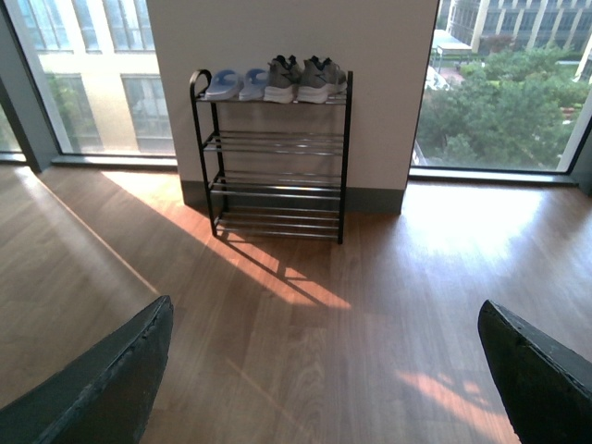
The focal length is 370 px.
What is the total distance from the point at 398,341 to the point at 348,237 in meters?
0.493

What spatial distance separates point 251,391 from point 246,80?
918 millimetres

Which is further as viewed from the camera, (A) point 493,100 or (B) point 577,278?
(A) point 493,100

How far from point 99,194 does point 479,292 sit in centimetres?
160.7

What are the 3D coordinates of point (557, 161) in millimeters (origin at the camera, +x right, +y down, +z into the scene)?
(1240, -309, 1733)

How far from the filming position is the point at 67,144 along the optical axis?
6.424 feet

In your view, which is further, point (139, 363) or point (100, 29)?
point (100, 29)

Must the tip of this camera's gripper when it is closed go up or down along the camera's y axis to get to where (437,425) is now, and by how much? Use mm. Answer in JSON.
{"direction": "down", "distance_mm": 416}

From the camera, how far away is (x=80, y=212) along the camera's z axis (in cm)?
155.5

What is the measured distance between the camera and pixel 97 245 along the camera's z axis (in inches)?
53.17

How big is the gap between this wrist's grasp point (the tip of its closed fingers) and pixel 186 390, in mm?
889

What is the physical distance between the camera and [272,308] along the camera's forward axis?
3.529ft

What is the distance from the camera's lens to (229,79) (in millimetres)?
1194

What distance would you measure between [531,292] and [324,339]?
69.1 centimetres

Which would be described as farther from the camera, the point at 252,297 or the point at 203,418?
the point at 252,297

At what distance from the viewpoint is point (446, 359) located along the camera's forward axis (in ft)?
3.061

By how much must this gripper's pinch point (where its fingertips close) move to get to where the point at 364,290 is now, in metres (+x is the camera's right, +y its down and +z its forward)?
(0.204, 0.177, 1.041)

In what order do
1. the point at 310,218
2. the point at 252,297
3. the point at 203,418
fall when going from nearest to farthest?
the point at 203,418
the point at 252,297
the point at 310,218

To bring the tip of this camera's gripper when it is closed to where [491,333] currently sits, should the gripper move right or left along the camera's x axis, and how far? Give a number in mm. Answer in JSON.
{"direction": "right", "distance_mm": 42}

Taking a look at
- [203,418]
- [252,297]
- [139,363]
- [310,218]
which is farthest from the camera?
[310,218]

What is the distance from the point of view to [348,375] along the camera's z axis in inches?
35.41

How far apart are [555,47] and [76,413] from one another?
6.387ft

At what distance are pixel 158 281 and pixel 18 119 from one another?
127.2 cm

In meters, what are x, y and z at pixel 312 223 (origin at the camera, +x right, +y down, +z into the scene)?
(0.062, -0.012, 1.460)

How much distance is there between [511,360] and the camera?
85mm

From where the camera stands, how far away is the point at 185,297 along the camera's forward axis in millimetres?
1115

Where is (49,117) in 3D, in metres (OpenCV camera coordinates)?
(-1.271, -0.564, 1.878)
